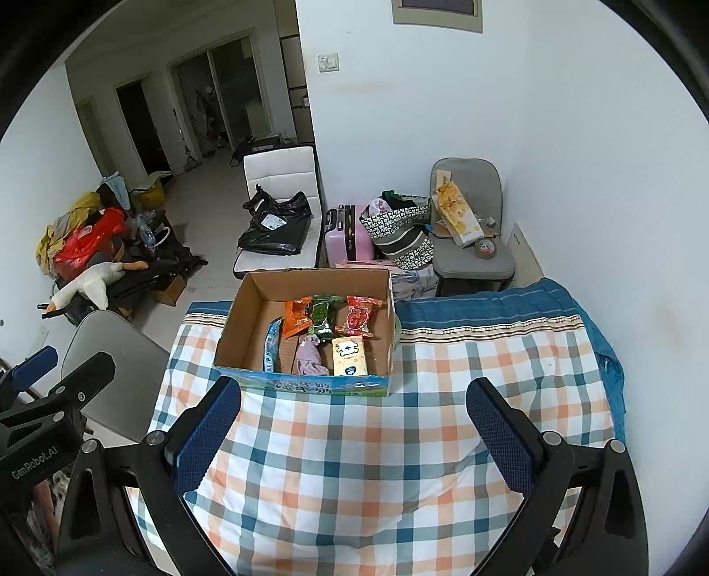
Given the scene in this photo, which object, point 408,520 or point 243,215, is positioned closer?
point 408,520

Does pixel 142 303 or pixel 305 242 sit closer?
pixel 305 242

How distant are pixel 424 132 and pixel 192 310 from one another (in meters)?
1.14

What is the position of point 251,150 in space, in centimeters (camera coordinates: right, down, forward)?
(-136.7, -202.2, 309.7)

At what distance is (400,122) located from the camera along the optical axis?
994 mm

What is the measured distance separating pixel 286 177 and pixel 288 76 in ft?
8.77

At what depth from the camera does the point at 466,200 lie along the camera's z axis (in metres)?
1.16

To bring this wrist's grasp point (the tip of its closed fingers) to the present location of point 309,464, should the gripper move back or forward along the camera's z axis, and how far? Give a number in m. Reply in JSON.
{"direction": "forward", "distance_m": 0.282}

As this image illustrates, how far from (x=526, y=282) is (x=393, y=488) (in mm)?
981

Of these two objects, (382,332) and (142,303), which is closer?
(382,332)

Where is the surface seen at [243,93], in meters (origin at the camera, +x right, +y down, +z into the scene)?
(-1.574, -2.997, 2.856)

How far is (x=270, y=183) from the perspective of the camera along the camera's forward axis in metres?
1.23

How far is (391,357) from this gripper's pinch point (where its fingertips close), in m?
0.33

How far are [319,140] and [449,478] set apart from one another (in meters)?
1.31

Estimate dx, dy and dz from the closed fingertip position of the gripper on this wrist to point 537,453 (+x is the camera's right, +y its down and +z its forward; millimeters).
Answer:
(53, 8, -72)

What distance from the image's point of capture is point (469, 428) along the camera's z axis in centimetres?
42.6

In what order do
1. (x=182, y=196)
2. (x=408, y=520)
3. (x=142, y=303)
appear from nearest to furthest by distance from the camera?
1. (x=408, y=520)
2. (x=142, y=303)
3. (x=182, y=196)

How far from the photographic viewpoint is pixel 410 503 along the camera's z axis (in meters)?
0.36

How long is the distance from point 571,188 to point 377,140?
2.740 feet

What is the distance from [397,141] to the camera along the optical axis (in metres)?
1.07

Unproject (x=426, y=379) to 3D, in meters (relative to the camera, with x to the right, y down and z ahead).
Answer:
(0.143, 0.151, 0.501)

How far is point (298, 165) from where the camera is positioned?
116.5cm

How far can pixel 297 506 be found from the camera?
36.2 centimetres

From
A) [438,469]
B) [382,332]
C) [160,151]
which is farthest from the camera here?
[160,151]

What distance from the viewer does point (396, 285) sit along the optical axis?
48.96 inches

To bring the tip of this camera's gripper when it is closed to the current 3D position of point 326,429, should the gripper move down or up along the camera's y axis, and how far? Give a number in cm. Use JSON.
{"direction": "down", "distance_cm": 19.5}

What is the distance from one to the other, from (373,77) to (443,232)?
0.78 meters
